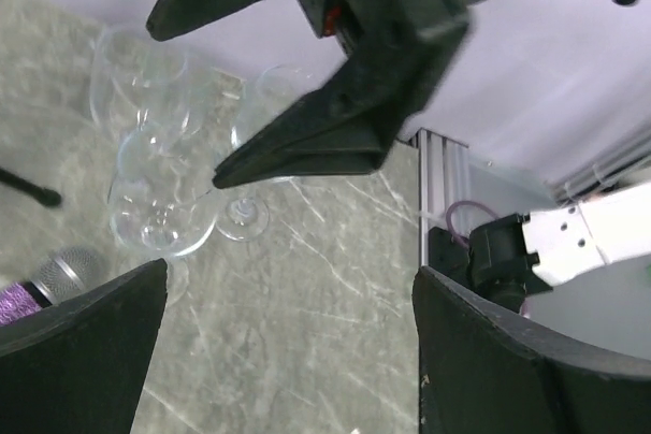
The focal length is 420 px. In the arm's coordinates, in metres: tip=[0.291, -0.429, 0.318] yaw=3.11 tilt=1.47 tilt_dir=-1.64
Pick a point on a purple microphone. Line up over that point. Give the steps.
Purple microphone: pixel (74, 270)
Going straight down, the gripper lands at: (200, 409)
Error right in the picture ≈ -0.127 m
Error up in the picture ≈ 0.093 m
Picture right, in the arm's axes = (cos(yaw), sin(yaw)) = (cos(3.11), sin(3.11)) = (-1.000, 0.032)
Picture up, in the arm's axes = (-sin(yaw), cos(yaw)) = (-0.032, -1.000)
Move = error right × picture right + error up × picture up = -0.127 × (-1.000, 0.032) + 0.093 × (-0.032, -1.000) = (0.124, -0.097) m
Target = tip + move = (0.291, -0.429) + (0.124, -0.097) = (0.415, -0.526) m
Length of the move = √(0.124² + (-0.097)²) = 0.157 m
Lined up before the move (within 0.02 m)? 0.157 ≥ 0.02, so no
